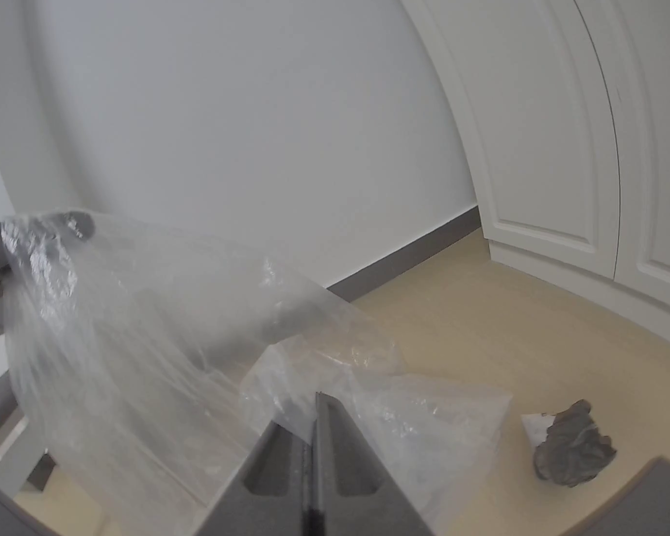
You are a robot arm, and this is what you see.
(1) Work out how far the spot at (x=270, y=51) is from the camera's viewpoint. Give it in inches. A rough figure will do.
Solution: Around 22 in.
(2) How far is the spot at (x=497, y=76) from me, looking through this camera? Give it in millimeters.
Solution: Around 402 mm.
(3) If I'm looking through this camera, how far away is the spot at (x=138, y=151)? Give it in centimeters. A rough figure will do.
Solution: Around 54 cm.
